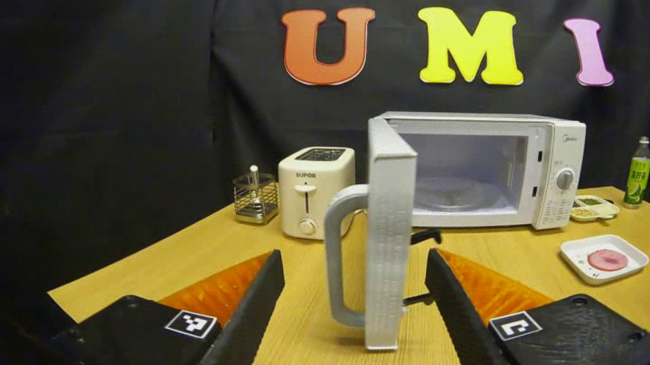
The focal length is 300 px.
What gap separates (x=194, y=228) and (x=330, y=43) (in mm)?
695

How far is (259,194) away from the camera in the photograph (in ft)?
1.936

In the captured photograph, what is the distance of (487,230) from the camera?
493 mm

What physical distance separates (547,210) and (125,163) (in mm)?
1026

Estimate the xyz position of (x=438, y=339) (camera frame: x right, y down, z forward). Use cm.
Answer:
(11.2, 20.2, 25.6)

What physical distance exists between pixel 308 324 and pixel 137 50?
84.8 centimetres

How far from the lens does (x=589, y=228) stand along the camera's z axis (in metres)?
0.400

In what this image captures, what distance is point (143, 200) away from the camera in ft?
2.492

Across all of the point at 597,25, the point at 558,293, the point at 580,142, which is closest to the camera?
the point at 558,293

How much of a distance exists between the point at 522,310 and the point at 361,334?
24.9cm

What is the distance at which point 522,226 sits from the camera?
1.569 feet

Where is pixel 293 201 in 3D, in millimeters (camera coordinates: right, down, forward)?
(-55, 39, 497)

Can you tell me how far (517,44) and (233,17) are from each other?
3.103 ft

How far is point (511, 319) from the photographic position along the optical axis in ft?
0.229

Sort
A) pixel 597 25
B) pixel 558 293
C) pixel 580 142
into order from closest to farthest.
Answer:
1. pixel 558 293
2. pixel 580 142
3. pixel 597 25

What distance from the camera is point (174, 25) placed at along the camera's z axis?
68.1 centimetres

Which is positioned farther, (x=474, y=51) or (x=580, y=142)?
(x=474, y=51)

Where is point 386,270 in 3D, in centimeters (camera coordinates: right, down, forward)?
(3.6, 6.3, 16.9)

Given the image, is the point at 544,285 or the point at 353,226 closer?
the point at 544,285

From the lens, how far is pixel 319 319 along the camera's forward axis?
313mm

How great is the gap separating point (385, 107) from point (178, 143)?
25.81 inches

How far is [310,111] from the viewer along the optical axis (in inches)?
33.60
